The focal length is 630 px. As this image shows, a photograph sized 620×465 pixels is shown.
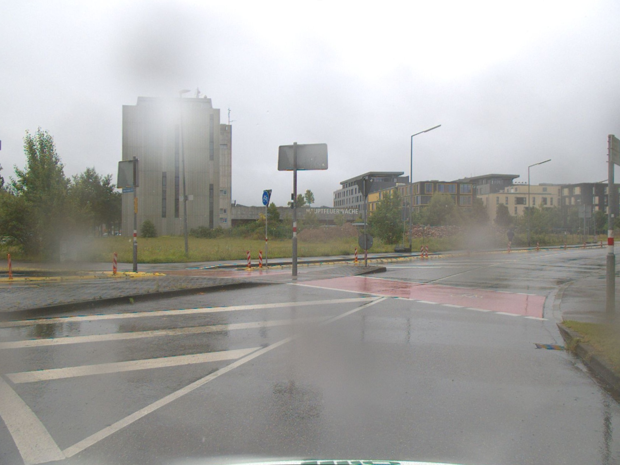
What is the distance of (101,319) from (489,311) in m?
7.65

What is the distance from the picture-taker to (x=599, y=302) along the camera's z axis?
47.7ft

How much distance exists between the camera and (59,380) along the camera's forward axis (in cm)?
662

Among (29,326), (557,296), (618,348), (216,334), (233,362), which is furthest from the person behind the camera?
(557,296)

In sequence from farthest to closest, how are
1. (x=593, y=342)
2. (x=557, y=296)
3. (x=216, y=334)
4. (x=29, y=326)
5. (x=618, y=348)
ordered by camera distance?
(x=557, y=296)
(x=29, y=326)
(x=216, y=334)
(x=593, y=342)
(x=618, y=348)

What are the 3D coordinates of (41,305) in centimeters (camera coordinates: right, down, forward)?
(-477, 124, 1117)

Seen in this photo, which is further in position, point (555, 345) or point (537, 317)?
point (537, 317)

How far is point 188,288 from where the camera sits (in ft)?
49.0

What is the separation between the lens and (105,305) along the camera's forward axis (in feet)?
40.6

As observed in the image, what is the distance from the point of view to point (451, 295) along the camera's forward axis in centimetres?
1585

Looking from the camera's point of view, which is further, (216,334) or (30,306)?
(30,306)

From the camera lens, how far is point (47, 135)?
3231cm

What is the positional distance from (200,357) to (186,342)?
3.44 feet

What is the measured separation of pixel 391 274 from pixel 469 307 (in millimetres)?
9006

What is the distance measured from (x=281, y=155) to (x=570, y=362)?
47.2ft

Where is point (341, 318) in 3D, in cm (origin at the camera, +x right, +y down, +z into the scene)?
(59, 153, 1167)

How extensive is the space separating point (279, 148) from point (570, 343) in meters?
13.7

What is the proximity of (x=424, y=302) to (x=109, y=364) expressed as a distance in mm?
8893

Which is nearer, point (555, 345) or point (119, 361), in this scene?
point (119, 361)

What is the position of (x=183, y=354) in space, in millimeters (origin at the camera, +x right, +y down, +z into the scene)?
(-1617, 1495, 8047)

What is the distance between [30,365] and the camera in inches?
429

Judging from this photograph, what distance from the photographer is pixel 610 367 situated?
7.11m

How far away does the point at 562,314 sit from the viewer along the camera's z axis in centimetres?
1296
